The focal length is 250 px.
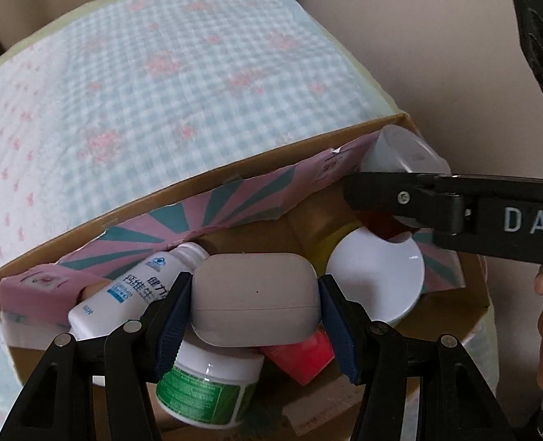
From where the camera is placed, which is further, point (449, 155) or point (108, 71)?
point (449, 155)

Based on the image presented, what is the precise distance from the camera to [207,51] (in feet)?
0.84

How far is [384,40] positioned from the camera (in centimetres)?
39.3

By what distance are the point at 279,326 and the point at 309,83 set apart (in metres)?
0.27

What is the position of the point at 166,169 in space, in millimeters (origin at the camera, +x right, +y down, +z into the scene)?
(-98, -48, 219)

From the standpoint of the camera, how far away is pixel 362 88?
288mm

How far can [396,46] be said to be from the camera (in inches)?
14.87

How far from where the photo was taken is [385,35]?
382 millimetres

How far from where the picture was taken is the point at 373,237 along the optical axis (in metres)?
0.15

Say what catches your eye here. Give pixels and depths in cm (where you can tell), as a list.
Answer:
- green-labelled white jar [208, 387]: 11.7 cm
- white-lidded jar [378, 280]
- red block [300, 354]: 15.5 cm
- beige rounded case [255, 298]: 10.4 cm
- can [401, 157]
- open cardboard box [190, 191]: 14.0 cm

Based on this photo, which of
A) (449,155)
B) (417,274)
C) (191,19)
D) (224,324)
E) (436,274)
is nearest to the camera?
(224,324)

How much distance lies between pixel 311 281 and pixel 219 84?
237 millimetres

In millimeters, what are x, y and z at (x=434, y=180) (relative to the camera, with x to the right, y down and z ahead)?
(78, -19, 103)

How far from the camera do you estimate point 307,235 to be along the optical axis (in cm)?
20.9

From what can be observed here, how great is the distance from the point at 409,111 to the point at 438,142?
8.7 cm

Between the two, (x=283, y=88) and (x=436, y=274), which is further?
(x=283, y=88)

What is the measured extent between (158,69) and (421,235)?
31.4 cm

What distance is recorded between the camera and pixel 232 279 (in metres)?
0.11
